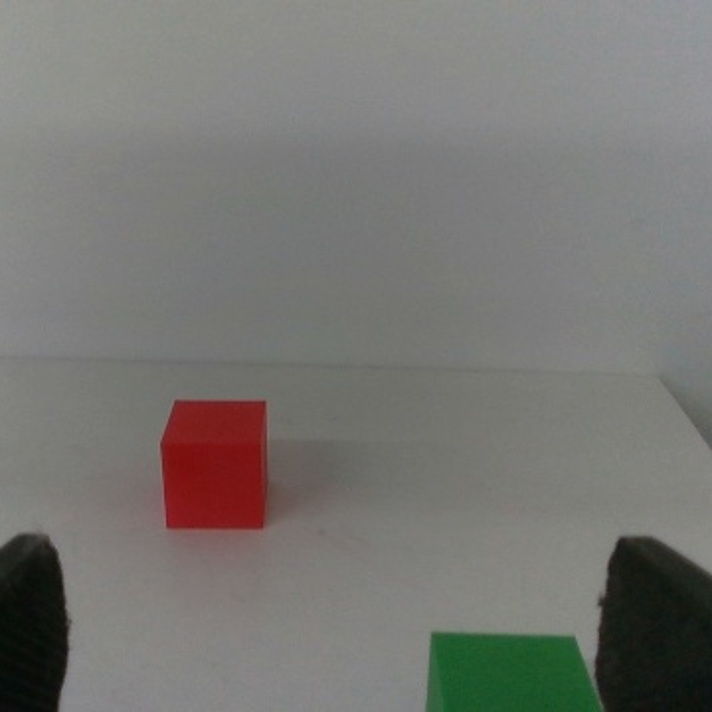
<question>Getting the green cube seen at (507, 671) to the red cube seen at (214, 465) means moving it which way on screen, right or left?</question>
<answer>left</answer>
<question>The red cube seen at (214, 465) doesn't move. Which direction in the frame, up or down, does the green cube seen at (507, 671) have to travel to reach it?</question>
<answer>up</answer>
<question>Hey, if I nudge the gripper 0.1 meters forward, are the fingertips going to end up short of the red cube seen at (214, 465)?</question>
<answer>yep</answer>
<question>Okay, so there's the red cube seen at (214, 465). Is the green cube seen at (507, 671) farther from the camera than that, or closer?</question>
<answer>closer</answer>
